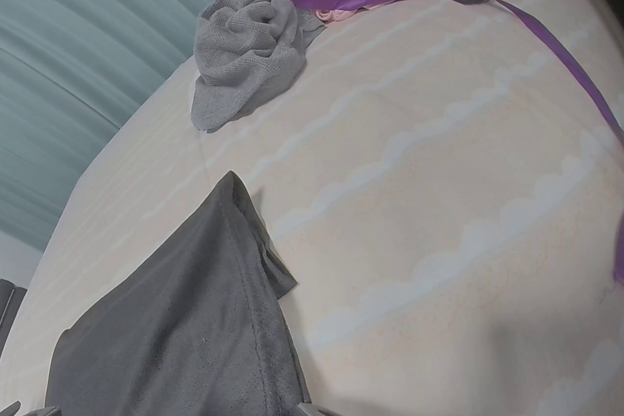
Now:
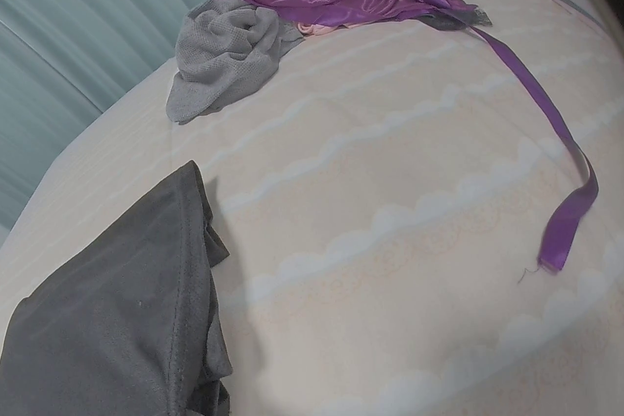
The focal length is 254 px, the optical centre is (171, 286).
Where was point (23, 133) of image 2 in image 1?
[44, 157]
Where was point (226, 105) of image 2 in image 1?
[258, 107]
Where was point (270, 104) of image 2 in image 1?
[309, 101]
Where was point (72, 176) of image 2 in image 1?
[100, 196]
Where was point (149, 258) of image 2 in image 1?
[206, 293]
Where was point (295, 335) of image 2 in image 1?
[388, 382]
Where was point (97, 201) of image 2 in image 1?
[131, 222]
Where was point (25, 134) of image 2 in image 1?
[46, 157]
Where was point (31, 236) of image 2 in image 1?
[64, 260]
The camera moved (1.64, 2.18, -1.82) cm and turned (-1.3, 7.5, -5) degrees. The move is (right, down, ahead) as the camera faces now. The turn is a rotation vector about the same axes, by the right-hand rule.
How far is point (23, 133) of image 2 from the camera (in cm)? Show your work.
In image 1: (44, 157)
Lens distortion: too large to triangulate
Depth ≈ 147.4 cm
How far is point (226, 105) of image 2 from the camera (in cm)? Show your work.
In image 1: (258, 107)
Lens distortion: too large to triangulate
Depth ≈ 27.5 cm
